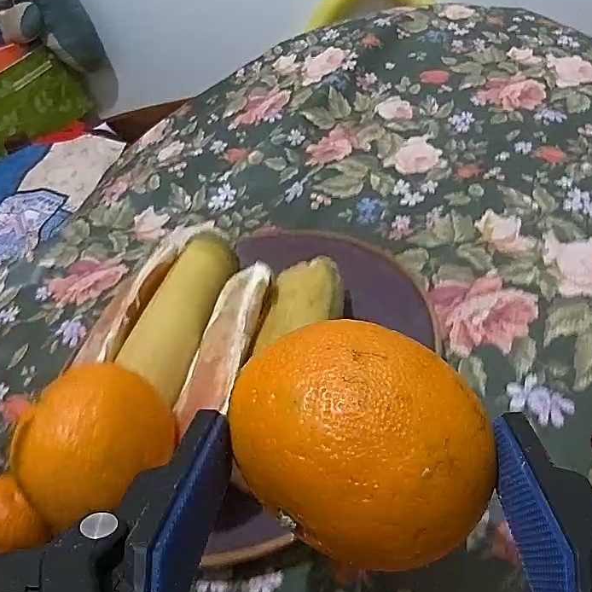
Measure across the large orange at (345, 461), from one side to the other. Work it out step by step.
True span ~ 4.4 cm
Edge pixels: (294, 520), (438, 357)
Apparent span = sqrt((438 - 294)**2 + (520 - 357)**2) = 217 px
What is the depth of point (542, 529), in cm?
7.9
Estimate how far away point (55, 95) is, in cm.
140.6
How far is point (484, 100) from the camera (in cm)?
42.8
